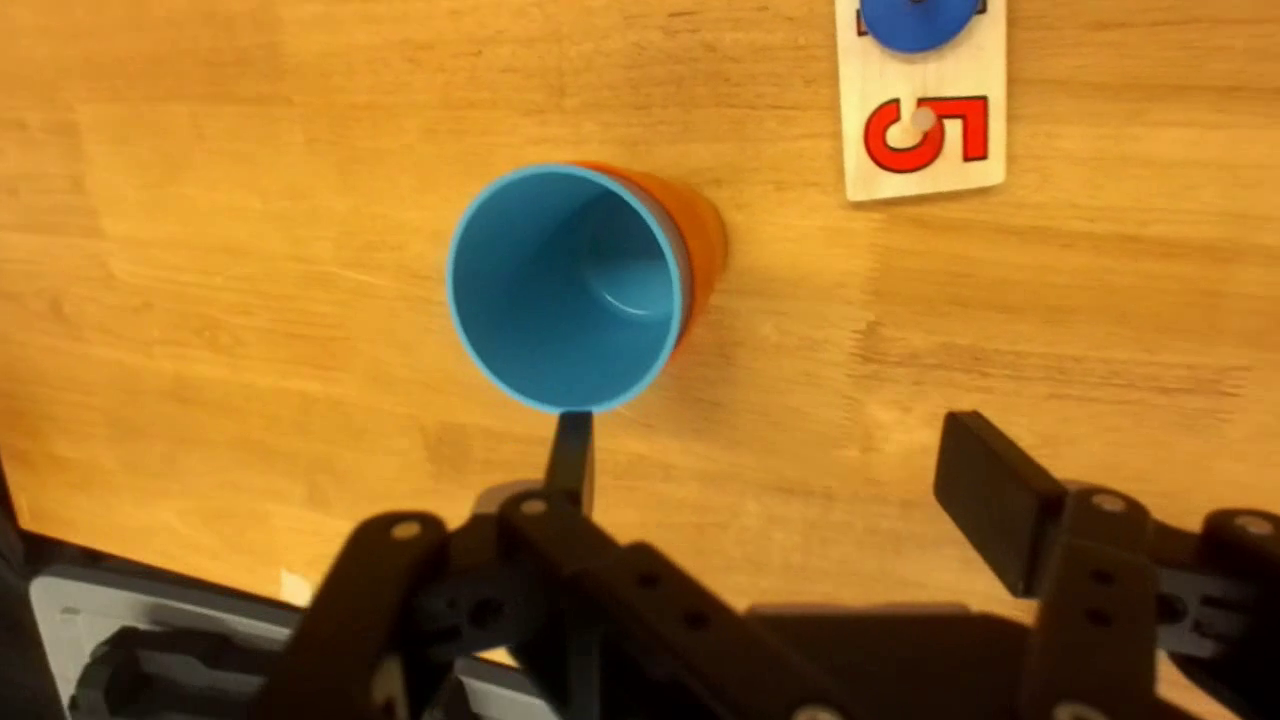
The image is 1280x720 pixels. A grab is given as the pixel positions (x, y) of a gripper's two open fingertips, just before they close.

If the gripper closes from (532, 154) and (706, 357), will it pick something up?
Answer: Yes

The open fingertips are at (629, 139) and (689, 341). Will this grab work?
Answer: Yes

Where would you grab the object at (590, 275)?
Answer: [[618, 143], [705, 339]]

